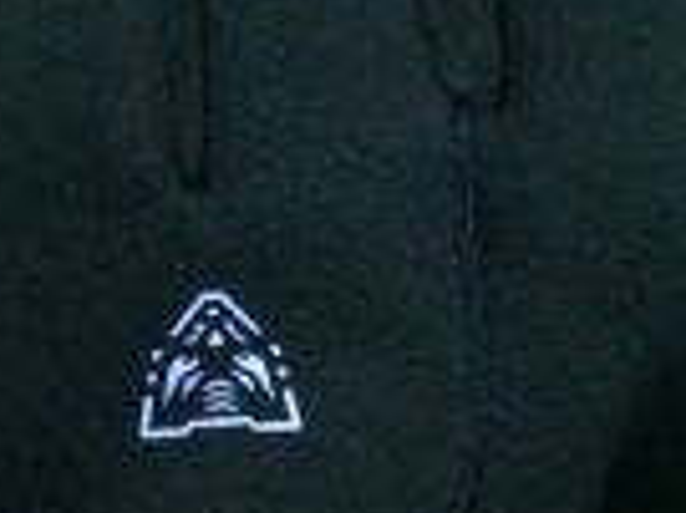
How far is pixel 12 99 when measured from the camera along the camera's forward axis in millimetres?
110

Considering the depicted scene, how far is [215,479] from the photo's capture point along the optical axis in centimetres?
9.5

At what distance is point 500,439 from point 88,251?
42mm

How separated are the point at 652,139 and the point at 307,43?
0.123 feet

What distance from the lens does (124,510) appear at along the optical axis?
0.305 feet

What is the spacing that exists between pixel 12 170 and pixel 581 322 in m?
0.06

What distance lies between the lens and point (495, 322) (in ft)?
0.35

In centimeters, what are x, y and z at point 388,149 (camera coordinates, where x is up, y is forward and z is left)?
(1.1, 11.6, -0.4)

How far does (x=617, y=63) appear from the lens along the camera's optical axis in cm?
12.7

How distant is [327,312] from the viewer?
104 millimetres

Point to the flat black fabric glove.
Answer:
(327, 246)

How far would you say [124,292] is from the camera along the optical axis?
0.10 m

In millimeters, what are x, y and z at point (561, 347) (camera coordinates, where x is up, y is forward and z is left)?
(-9, 107, -20)

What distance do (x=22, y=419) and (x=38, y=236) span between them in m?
0.02

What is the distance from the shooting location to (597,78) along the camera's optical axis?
0.413ft
